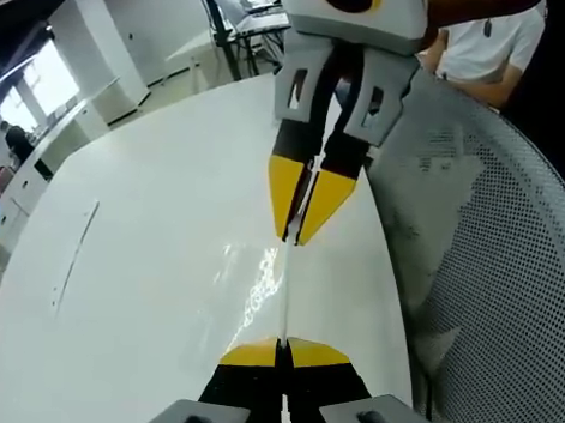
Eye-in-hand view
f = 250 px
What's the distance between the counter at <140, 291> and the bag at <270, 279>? 196 millimeters
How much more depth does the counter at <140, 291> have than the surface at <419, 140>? 57 millimeters
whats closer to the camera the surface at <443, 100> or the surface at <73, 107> the surface at <443, 100>
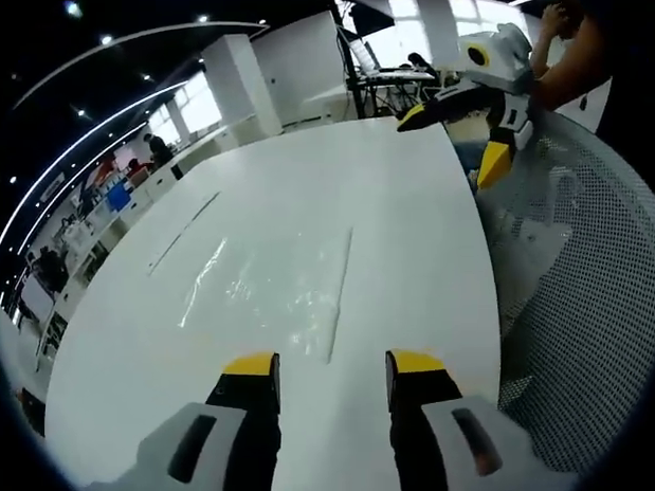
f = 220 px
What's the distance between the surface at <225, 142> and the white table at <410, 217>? 3001 millimeters
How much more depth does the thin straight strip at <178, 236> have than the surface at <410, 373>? 369 millimeters
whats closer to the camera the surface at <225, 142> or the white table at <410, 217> the white table at <410, 217>
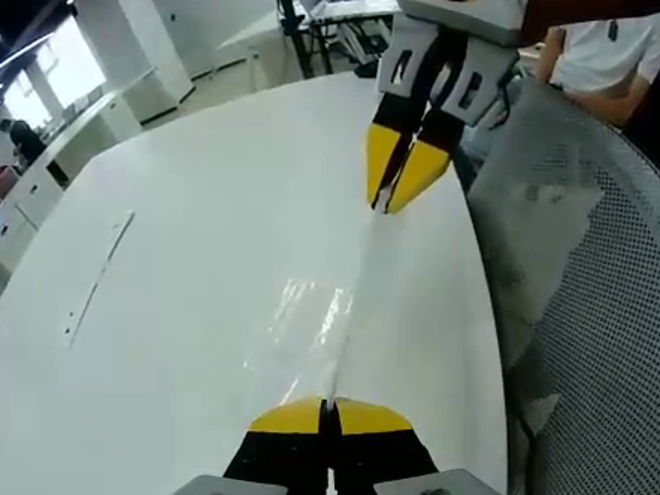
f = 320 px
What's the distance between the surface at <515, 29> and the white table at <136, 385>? 467 millimeters
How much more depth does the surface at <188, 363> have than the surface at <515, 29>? 190 millimeters
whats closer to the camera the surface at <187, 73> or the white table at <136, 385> the white table at <136, 385>
